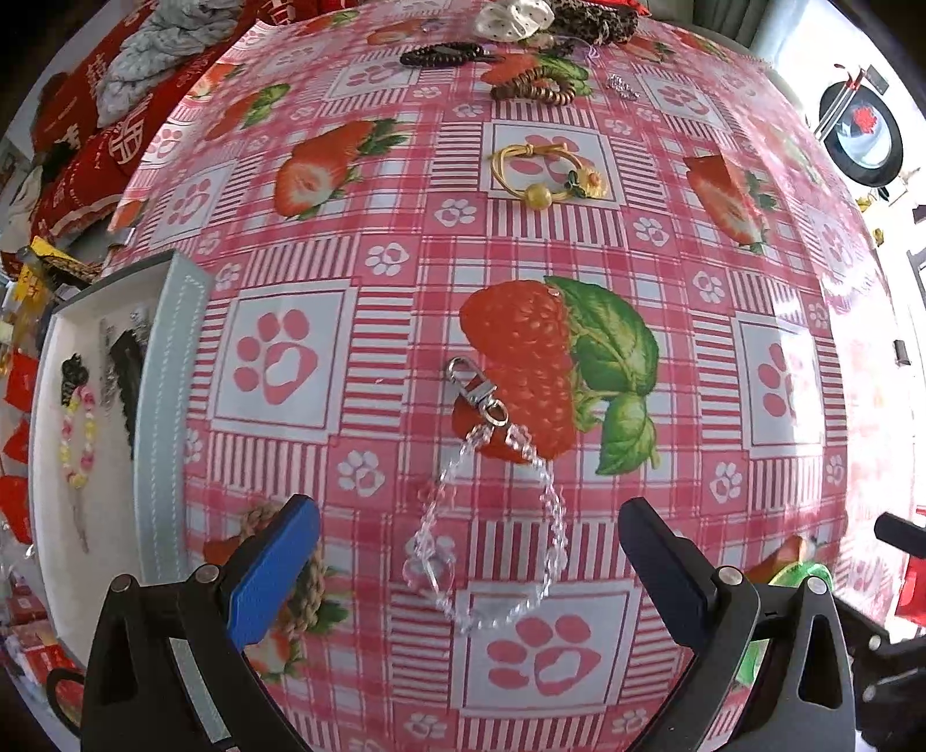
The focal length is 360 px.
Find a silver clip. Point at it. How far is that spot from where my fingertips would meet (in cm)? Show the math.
Where the fingertips would meet: pixel (466, 488), depth ≈ 13.1 cm
Silver clip: pixel (461, 372), depth ≈ 13.9 cm
Ahead = object depth - fingertip depth = 13.9 - 13.1 = 0.8 cm
Right of the fingertips ≈ -0.2 cm
Down from the fingertips ≈ -4.4 cm
Distance = √(ahead² + right² + down²) = √(0.8² + (-0.2)² + (-4.4)²) = 4.5 cm
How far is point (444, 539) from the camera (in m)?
0.13
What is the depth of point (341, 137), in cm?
17.4
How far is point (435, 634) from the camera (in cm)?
12.0
